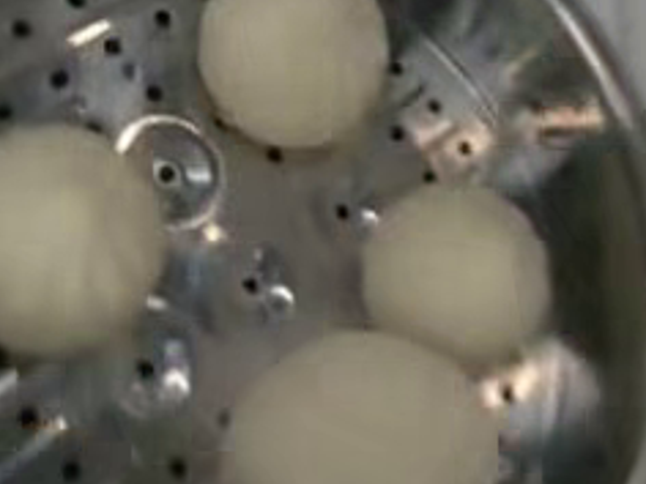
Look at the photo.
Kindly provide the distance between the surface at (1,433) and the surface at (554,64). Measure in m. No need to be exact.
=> The distance is about 0.25 m.
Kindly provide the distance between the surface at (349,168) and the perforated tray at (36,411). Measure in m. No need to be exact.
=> The distance is about 0.15 m.
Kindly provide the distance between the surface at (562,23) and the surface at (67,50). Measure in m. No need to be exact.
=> The distance is about 0.19 m.
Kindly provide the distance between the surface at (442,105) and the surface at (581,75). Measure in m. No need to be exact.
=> The distance is about 0.06 m.
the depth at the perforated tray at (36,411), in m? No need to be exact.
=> About 0.30 m.
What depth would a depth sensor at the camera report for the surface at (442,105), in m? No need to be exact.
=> The surface at (442,105) sits about 0.39 m away.
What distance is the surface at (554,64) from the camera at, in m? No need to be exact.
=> About 0.36 m.
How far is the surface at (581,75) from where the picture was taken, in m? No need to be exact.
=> Estimated at 0.36 m.
